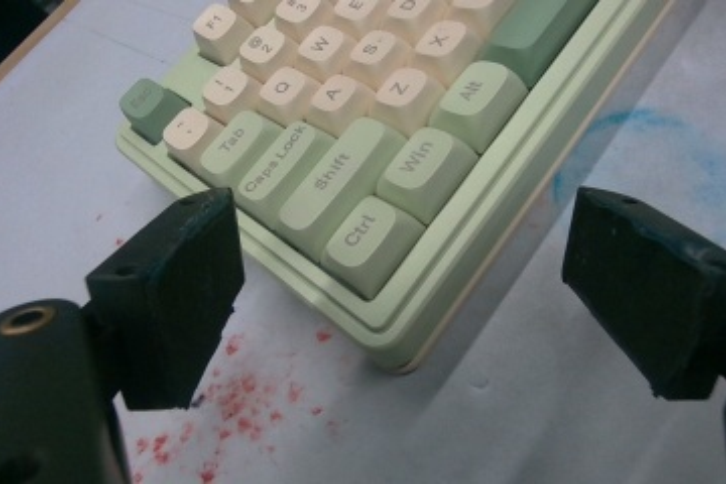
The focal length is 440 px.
Edge to edge, the Ctrl key at pixel (x=380, y=232) spans 0.017 m.
From where the picture was taken, the keyboard at pixel (x=386, y=117) is about 0.120 m away.
